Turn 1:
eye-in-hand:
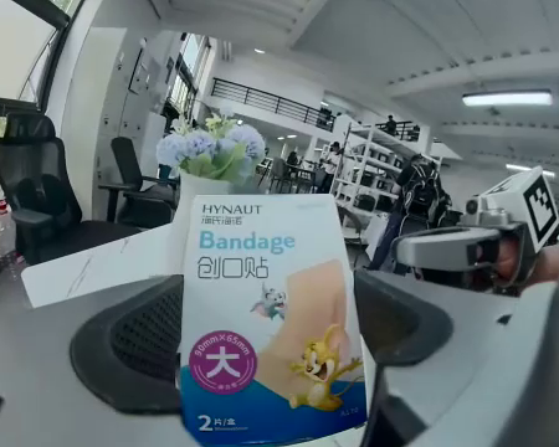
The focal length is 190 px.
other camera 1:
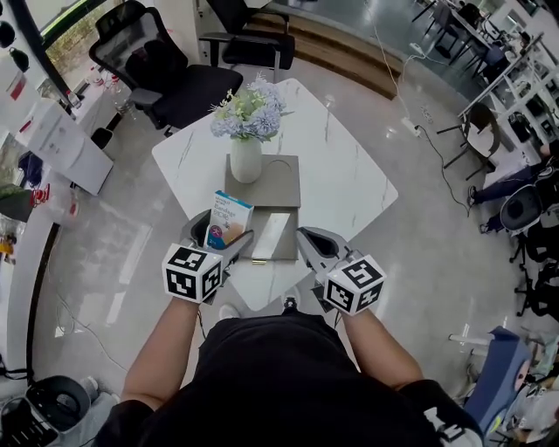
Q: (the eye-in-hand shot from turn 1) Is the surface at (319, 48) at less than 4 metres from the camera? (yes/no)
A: yes
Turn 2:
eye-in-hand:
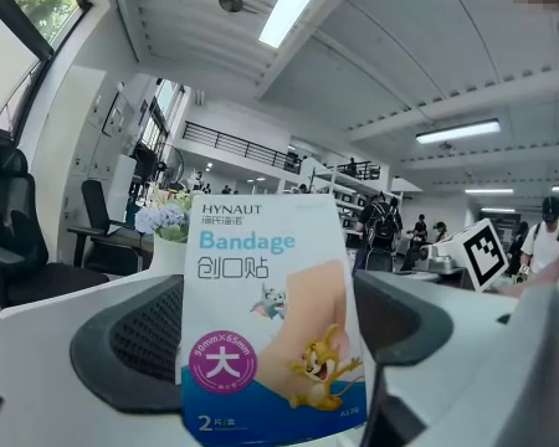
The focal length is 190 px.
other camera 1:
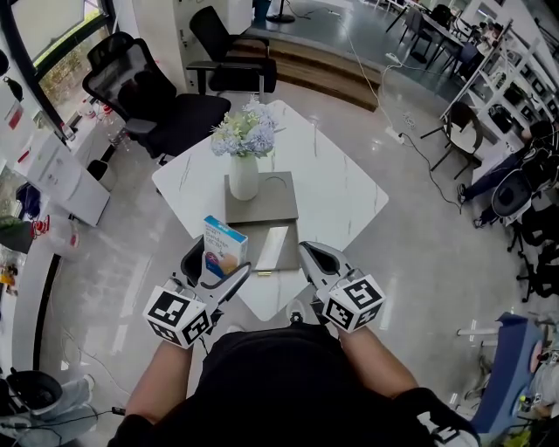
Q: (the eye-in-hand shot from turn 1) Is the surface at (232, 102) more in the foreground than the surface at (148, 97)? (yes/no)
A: no
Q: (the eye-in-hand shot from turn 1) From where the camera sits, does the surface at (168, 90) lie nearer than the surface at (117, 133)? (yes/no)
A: no
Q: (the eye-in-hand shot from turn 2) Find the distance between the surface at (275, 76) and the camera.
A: Maybe 1.87 metres.
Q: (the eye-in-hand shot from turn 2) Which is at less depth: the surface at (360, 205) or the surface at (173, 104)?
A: The surface at (360, 205), by the look of it.
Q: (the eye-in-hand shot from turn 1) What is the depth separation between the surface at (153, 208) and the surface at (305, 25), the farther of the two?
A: Something like 0.21 metres.
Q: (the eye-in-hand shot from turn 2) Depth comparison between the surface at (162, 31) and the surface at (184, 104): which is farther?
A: It would be the surface at (184, 104).
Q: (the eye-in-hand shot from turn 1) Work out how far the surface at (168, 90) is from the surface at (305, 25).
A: roughly 3.13 metres
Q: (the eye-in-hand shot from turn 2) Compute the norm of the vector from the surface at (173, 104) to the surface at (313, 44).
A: Looks like 5.08 metres.
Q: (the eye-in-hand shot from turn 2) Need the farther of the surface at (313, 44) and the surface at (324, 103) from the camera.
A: It's the surface at (324, 103).
